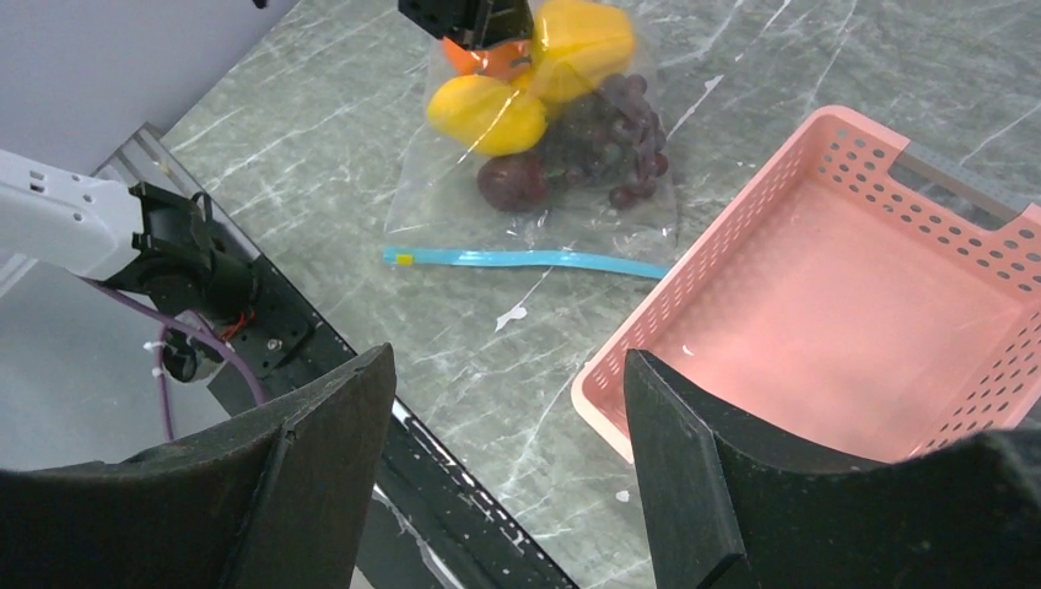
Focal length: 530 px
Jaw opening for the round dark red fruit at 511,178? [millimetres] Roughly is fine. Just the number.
62
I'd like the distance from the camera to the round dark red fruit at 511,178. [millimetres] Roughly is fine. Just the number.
468
